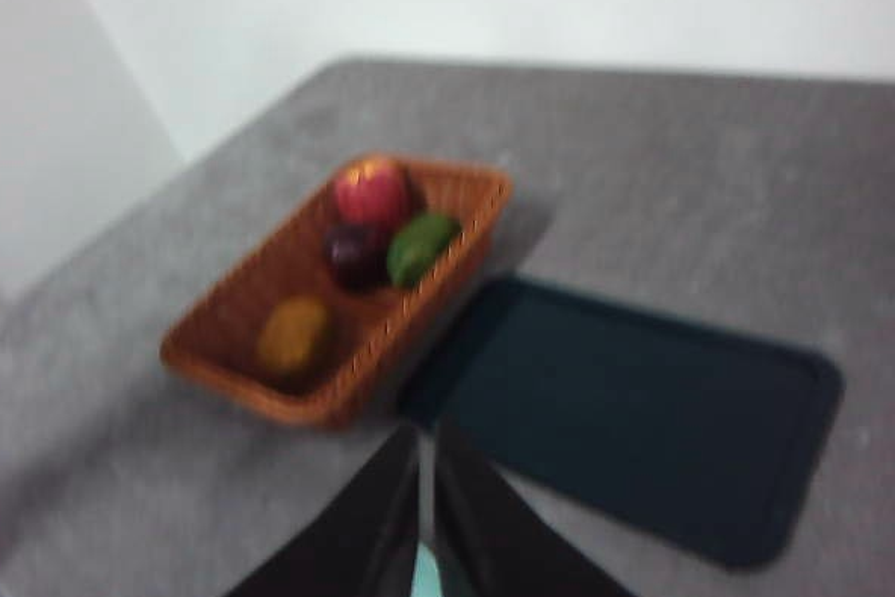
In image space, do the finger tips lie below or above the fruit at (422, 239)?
The finger tips appear below the fruit at (422, 239) in the photo.

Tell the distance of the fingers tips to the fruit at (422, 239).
Distance is 0.442 m.

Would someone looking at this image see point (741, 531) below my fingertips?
Yes.

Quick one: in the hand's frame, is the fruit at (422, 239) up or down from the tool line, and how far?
Go 0.100 m down.

